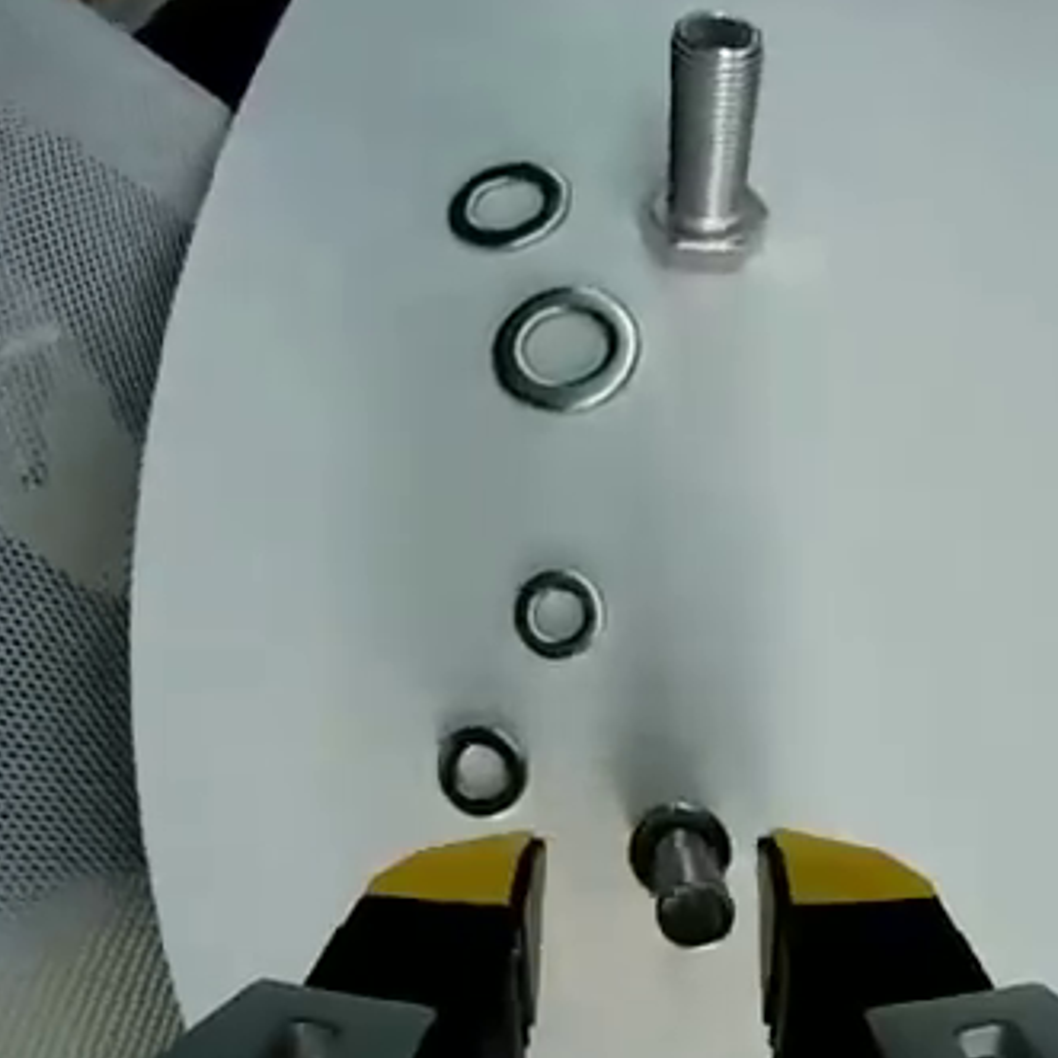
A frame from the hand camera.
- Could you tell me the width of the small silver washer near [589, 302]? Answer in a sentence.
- Side to side, the width of the small silver washer near [589, 302] is about 3.6 cm.
